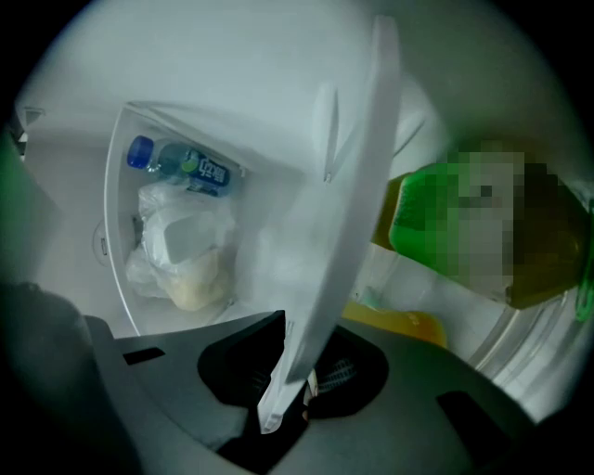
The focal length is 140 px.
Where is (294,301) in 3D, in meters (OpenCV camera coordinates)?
(-0.007, 0.178, 0.373)

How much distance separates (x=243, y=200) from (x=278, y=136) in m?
0.23

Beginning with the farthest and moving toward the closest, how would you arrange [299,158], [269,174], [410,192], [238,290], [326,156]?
[238,290] > [269,174] > [299,158] > [326,156] > [410,192]

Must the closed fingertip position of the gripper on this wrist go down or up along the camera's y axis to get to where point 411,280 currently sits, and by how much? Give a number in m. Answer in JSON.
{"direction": "down", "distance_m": 0.024}

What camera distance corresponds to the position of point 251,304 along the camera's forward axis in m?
0.40

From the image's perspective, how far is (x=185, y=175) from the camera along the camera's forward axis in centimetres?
16.8

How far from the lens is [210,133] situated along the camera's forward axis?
0.14 m

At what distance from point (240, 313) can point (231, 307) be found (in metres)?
0.03

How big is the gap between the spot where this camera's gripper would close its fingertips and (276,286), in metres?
0.28

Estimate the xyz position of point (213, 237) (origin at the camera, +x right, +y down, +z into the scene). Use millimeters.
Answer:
(-175, -3, 272)

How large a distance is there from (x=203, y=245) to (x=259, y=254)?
148mm

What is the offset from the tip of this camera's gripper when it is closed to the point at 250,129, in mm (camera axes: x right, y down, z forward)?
(-48, -181, 30)

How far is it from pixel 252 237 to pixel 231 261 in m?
0.09

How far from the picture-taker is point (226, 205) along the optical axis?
30.8 centimetres

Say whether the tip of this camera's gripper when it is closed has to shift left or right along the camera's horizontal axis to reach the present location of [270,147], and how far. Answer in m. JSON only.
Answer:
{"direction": "left", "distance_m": 0.032}

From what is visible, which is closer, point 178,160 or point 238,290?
point 178,160

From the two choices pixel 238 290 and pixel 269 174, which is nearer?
pixel 269 174

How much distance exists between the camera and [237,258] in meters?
0.37

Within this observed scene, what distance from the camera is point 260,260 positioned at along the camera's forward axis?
36.5cm

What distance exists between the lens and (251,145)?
0.18 meters

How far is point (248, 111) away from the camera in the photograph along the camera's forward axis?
0.10 m

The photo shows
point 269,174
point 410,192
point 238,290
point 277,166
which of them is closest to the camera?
point 410,192

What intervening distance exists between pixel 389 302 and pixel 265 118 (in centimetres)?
36.1

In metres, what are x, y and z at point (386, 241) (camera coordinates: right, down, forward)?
(0.099, 0.004, 0.141)

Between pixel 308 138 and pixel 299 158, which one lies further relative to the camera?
pixel 299 158

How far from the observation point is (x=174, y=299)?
8.64 inches

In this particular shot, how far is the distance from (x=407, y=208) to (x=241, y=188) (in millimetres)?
340
